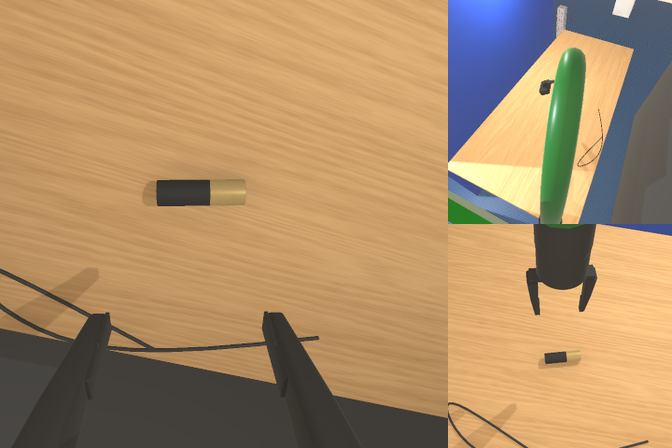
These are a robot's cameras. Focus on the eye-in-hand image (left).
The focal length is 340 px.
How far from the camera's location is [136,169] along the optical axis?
0.874 feet

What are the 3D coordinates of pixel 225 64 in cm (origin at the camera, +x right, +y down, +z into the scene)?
(0.0, -11.2, 23.8)

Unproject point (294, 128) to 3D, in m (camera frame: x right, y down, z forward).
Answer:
(0.053, -0.074, 0.265)

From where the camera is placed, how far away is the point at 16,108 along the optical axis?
0.771 feet

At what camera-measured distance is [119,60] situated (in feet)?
0.750

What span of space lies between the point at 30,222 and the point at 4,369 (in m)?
0.472

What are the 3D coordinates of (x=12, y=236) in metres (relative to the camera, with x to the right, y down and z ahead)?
(-0.187, 0.011, 0.283)

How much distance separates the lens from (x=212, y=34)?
0.228m

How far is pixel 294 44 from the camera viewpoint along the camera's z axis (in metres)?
0.237

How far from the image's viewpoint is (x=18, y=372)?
591 mm

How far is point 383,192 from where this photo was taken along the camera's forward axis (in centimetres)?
29.9

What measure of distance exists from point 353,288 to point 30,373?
590 millimetres

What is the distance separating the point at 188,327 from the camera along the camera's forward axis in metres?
0.352

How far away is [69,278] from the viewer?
309 mm
